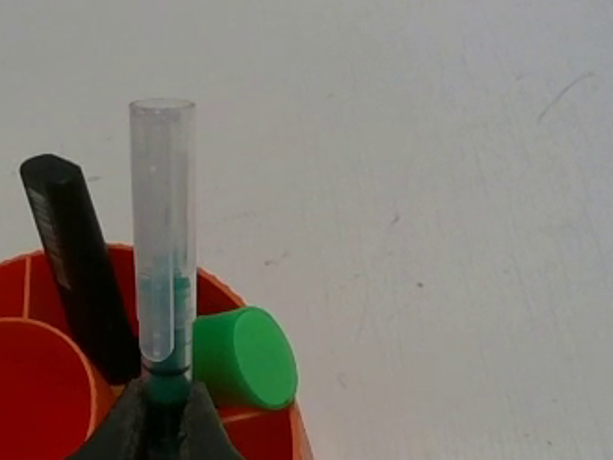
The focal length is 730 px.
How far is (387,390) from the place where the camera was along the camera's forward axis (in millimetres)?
284

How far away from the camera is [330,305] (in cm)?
31.4

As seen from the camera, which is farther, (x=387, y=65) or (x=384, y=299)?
(x=387, y=65)

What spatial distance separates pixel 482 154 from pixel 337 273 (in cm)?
9.1

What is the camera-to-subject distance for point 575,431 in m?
0.265

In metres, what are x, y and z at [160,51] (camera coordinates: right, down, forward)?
(-0.091, -0.110, 0.455)

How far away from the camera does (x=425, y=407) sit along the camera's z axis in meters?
0.278

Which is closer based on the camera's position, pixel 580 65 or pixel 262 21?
pixel 580 65

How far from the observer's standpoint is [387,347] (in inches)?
11.67

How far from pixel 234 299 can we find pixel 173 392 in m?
0.069

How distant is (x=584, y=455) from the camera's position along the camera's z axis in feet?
0.848

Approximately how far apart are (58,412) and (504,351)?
172 millimetres

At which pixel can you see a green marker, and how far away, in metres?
(247, 360), 0.171 metres

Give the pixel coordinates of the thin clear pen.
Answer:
(163, 216)

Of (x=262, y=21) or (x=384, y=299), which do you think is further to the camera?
(x=262, y=21)

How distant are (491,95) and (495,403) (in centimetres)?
16.8

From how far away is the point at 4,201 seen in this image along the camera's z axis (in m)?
0.388

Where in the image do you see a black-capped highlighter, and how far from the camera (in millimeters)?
(76, 264), 204 millimeters

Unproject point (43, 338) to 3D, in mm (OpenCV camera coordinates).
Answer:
(-69, 28, 183)

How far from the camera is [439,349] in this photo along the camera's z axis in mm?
293
